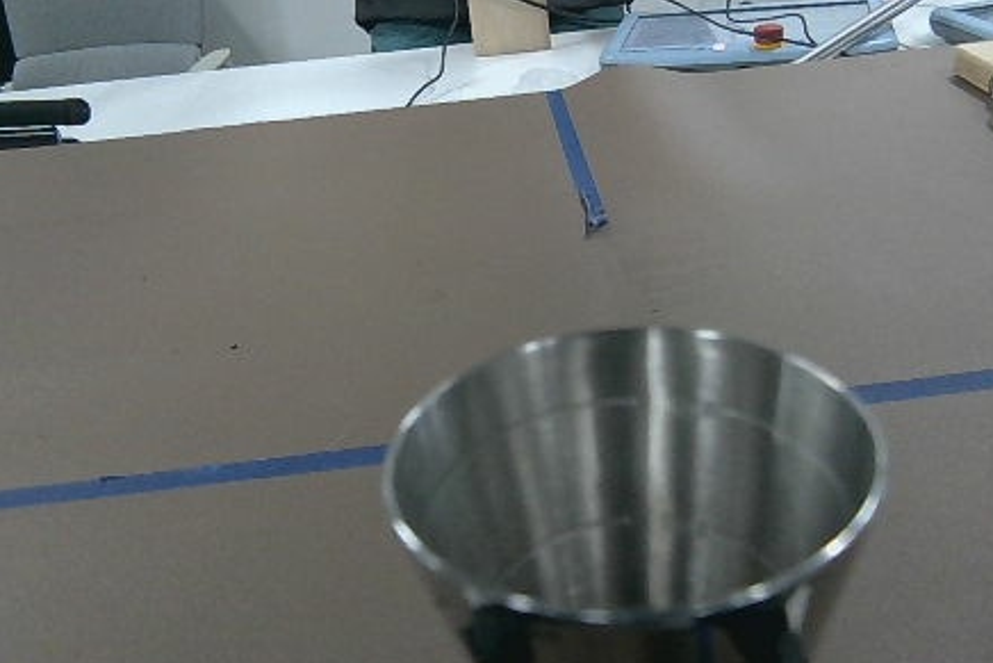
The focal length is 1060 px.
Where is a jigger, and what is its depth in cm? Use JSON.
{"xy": [632, 511], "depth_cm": 12.9}
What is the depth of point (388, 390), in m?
0.353
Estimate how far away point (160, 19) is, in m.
2.198
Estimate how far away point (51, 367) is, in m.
0.393
